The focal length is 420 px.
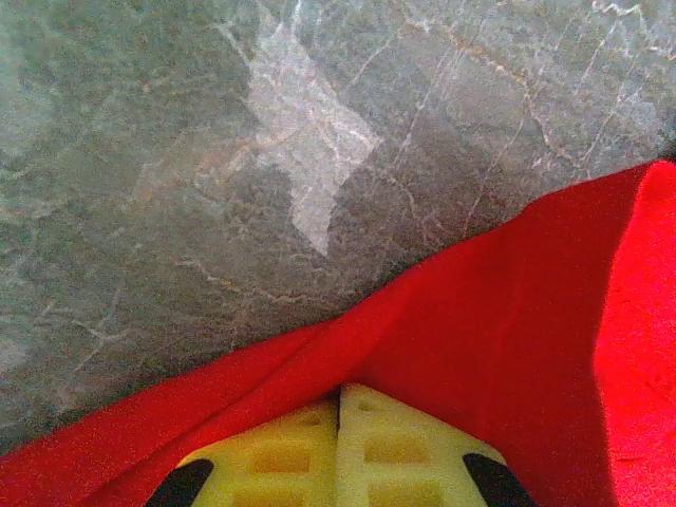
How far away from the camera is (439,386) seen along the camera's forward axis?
8.0 centimetres

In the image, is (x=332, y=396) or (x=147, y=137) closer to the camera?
(x=147, y=137)

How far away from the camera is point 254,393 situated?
73 millimetres

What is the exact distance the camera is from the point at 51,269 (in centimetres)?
6.3

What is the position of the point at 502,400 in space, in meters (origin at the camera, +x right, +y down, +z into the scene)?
(0.030, 0.026, 0.073)

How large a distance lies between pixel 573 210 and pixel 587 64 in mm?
34

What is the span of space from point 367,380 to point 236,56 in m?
0.064

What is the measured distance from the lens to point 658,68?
92 millimetres

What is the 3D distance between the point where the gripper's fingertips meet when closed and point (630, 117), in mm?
95

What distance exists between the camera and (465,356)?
0.080 meters

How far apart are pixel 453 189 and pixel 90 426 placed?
0.079 m

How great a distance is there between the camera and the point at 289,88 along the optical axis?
0.216 feet

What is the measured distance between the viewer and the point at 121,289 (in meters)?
0.068

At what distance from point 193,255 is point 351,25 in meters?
0.045

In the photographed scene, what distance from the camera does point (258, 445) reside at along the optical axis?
7.0 centimetres

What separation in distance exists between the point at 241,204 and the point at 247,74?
2.0 centimetres

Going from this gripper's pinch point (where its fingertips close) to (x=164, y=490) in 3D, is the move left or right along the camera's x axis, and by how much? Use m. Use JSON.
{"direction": "left", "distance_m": 0.025}

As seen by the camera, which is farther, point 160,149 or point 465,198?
point 465,198

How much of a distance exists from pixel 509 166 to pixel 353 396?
58mm

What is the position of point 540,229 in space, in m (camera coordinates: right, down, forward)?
(0.040, -0.005, 0.080)

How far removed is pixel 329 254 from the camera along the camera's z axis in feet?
0.262

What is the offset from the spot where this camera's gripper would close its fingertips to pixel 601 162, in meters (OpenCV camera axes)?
(0.062, -0.057, 0.004)

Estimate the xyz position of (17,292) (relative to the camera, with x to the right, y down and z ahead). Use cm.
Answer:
(-4.8, 0.6, 6.3)
